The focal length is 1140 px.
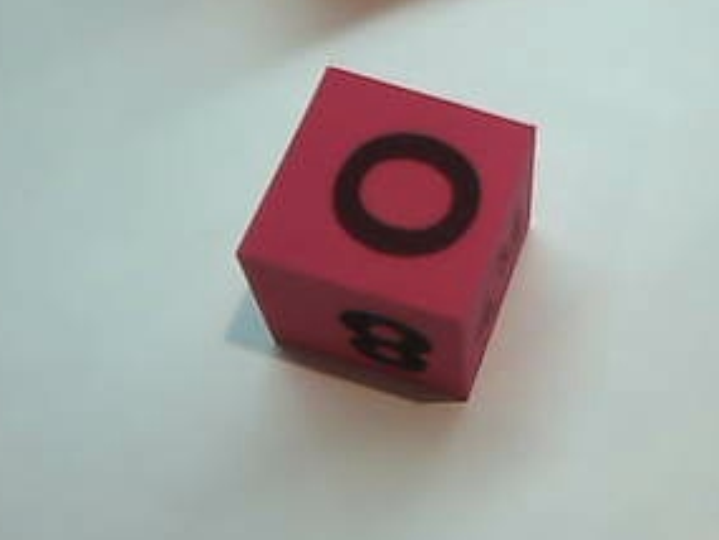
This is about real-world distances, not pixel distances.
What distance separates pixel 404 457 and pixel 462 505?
0.018m

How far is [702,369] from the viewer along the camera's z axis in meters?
0.275

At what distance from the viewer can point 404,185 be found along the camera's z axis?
247mm

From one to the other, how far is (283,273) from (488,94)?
9.8 centimetres

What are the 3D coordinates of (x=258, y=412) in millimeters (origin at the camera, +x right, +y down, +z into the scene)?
(-23, 33, 283)

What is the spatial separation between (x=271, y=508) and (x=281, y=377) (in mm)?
31

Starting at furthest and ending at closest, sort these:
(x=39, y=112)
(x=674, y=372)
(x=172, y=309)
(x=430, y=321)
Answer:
1. (x=39, y=112)
2. (x=172, y=309)
3. (x=674, y=372)
4. (x=430, y=321)

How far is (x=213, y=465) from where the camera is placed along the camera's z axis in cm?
27.9

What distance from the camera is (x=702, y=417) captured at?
10.65 inches

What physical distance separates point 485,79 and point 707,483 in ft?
0.408

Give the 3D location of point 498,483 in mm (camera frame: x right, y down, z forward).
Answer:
(32, 50, 270)

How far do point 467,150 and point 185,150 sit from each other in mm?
95

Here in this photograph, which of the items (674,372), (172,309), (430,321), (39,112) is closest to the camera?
(430,321)

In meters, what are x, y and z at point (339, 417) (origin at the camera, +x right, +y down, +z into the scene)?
(-0.004, 0.035, 0.280)

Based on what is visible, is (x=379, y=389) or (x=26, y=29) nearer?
(x=379, y=389)

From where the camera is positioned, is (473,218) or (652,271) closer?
(473,218)

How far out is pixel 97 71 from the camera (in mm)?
327

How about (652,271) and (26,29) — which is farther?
(26,29)

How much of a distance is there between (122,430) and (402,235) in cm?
8.7

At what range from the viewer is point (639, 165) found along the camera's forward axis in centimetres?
30.0

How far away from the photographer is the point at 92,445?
284 mm

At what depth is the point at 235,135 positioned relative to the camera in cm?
31.5

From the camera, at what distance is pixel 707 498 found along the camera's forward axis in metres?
0.263
